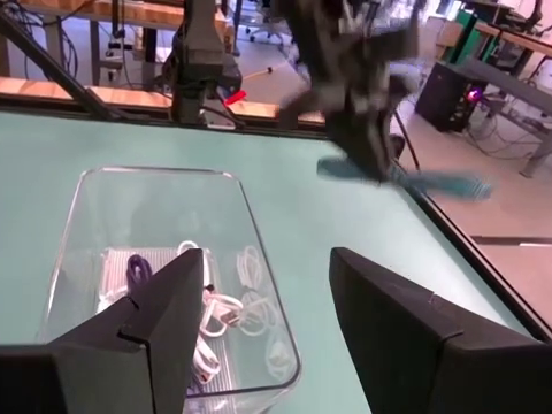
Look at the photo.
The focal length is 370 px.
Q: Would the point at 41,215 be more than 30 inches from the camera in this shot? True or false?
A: false
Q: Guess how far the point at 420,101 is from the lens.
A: 3570 millimeters
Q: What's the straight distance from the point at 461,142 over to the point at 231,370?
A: 3437 millimeters
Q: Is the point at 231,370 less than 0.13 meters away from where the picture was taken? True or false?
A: false
